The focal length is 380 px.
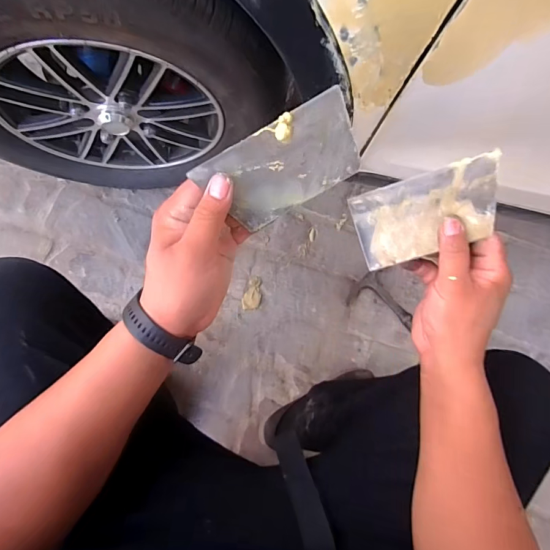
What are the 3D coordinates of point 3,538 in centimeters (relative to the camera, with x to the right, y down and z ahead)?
(-19.4, 18.8, 27.0)

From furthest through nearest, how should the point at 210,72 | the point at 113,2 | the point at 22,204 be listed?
the point at 22,204
the point at 210,72
the point at 113,2

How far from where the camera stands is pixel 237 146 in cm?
28.7

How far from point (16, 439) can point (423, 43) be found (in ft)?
1.619

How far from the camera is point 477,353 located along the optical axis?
0.338 meters

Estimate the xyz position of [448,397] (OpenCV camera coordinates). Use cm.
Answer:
(15.7, 11.1, 34.2)

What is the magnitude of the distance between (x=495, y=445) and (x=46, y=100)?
2.410 ft

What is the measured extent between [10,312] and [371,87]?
430 mm

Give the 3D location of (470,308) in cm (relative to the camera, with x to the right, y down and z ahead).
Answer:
(17.0, 3.0, 33.0)

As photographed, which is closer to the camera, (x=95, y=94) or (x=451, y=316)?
(x=451, y=316)

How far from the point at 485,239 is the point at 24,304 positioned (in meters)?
0.428

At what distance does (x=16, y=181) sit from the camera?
0.843 metres

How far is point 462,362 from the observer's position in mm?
334

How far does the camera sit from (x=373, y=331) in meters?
0.905

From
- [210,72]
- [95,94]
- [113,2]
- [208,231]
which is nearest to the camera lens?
[208,231]

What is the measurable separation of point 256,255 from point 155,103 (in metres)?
0.401

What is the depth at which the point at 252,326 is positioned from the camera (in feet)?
2.839

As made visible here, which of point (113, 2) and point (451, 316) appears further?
point (113, 2)

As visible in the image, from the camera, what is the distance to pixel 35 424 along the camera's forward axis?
11.86 inches

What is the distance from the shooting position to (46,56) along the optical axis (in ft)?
1.600

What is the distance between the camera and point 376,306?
91.6 centimetres

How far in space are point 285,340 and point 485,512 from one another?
0.571 metres

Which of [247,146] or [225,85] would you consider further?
[225,85]
